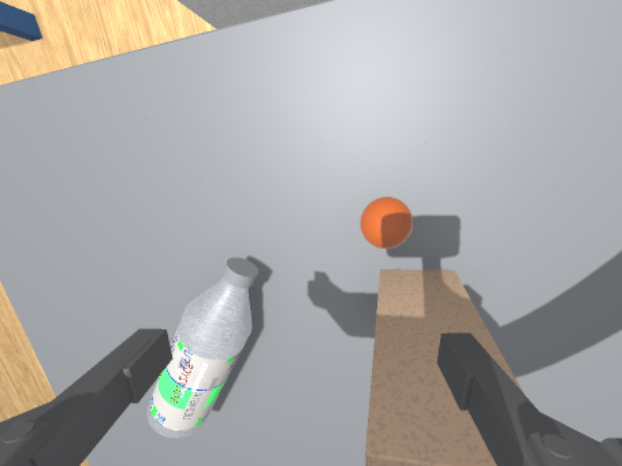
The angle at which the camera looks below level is 70 deg.
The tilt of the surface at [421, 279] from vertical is 0 deg.
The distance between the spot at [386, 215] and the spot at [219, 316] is 17 centimetres.
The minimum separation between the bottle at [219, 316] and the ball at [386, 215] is 10 centimetres.
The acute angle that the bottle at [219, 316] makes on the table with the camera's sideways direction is 63 deg.
